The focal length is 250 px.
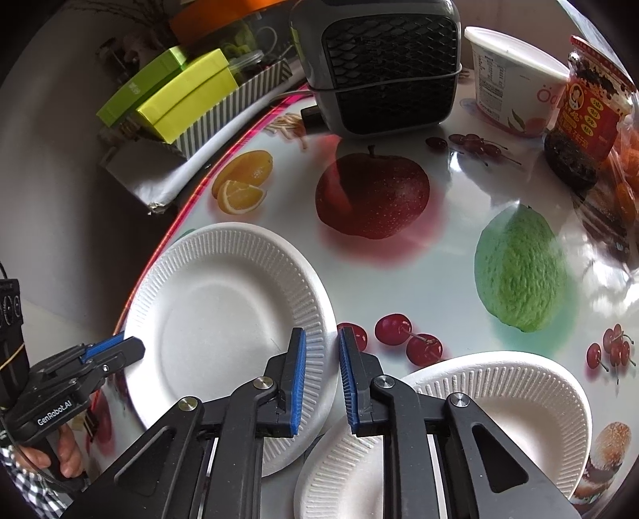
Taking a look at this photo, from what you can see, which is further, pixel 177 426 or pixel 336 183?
pixel 336 183

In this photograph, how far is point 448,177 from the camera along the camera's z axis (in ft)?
0.504

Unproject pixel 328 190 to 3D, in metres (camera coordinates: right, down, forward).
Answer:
(0.007, -0.060, 0.176)

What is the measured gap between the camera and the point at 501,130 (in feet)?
0.519

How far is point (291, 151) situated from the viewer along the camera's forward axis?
0.206 m

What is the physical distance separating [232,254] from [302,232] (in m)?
0.051

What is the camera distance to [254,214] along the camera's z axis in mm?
187

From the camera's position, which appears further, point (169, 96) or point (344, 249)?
point (169, 96)

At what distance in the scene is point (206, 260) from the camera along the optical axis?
0.168m

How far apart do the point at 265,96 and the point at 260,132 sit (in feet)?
0.453

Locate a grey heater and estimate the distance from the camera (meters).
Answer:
(383,67), 0.114 meters

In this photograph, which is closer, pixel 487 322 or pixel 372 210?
pixel 487 322

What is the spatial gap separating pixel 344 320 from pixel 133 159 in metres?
0.580

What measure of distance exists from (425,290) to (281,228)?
106 millimetres

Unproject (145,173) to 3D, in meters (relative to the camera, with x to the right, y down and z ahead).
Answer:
(-0.299, -0.170, 0.322)

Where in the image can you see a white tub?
(511, 80)

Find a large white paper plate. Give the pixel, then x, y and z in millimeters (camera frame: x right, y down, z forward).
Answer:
(224, 319), at (-63, 32, 154)

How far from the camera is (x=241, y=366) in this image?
5.49 inches

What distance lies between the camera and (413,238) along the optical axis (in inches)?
5.67

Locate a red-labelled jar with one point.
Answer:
(587,119)

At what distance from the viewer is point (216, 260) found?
6.54 inches
